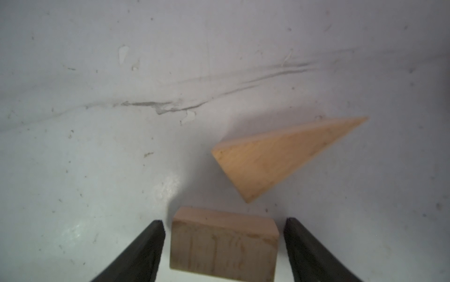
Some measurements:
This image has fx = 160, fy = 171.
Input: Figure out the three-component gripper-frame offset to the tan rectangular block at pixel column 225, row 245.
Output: 0.1 cm right, 0.0 cm down, 0.9 cm back
